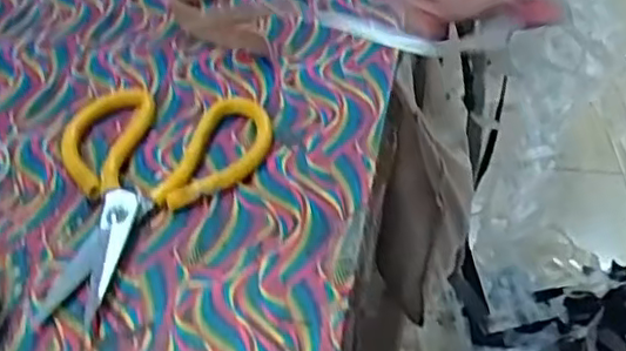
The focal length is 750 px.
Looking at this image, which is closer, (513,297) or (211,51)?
(211,51)

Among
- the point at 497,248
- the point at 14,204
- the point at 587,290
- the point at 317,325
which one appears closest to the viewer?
the point at 317,325

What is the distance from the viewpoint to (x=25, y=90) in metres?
0.541

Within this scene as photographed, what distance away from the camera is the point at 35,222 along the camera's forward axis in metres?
0.436

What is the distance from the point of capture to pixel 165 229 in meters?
0.423

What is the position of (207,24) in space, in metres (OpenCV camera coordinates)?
(-0.080, -0.115, 0.562)

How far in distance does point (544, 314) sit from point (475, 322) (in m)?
0.108

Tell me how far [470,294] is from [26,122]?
854mm

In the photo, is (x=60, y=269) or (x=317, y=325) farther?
(x=60, y=269)

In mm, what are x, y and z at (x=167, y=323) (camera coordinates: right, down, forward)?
(-73, 74, 375)

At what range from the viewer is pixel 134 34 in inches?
22.85

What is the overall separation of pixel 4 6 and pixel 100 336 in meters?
0.392

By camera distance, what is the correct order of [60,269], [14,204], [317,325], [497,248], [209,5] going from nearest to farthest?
[317,325] < [60,269] < [14,204] < [209,5] < [497,248]

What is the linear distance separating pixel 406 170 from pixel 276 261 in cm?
22.2

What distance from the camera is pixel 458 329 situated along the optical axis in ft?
3.861

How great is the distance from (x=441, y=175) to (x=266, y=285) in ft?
0.855

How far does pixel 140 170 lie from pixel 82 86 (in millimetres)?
117

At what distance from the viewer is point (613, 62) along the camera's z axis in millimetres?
1704

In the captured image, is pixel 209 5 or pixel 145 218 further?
pixel 209 5

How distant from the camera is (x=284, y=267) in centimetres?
39.7

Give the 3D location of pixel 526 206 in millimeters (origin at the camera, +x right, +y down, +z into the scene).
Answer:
(387, 55, 1358)

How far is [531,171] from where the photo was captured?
4.778 feet

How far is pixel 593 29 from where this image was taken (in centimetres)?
163.4
